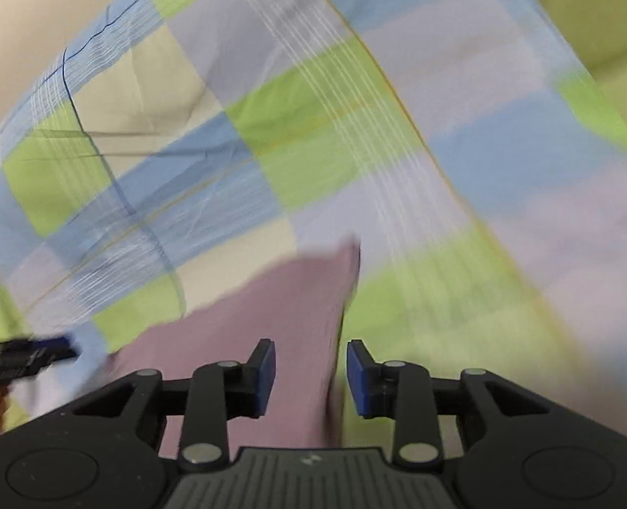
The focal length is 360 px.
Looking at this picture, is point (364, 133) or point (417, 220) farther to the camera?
point (364, 133)

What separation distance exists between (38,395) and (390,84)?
77.8 centimetres

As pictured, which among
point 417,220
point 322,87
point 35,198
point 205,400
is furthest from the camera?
point 35,198

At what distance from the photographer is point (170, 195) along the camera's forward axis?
437 mm

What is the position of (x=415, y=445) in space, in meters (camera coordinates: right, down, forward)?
(0.018, 0.034, 0.058)

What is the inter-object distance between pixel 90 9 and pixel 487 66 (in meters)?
0.710

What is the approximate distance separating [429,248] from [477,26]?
25.7 cm

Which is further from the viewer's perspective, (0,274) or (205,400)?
(0,274)

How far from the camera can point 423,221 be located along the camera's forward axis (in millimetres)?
323

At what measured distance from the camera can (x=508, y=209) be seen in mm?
262

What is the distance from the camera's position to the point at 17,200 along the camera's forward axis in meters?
0.436

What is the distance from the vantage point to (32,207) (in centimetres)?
43.9

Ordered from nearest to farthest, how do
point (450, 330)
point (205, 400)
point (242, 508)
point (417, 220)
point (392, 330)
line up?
point (242, 508) → point (205, 400) → point (450, 330) → point (392, 330) → point (417, 220)

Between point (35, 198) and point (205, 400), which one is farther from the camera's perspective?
point (35, 198)

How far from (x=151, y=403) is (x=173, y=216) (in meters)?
0.404

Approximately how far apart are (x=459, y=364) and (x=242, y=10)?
41.5 cm

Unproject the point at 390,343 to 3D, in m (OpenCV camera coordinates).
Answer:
(0.050, 0.058, 0.234)

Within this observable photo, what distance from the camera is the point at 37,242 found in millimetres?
461

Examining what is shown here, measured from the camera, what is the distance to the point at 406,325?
0.782 feet

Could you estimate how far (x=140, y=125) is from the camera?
0.407m

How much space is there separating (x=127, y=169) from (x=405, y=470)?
1.557 ft

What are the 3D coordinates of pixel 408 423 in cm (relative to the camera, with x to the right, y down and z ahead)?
(1.9, 3.3, 6.7)

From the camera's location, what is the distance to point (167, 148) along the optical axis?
1.373 ft
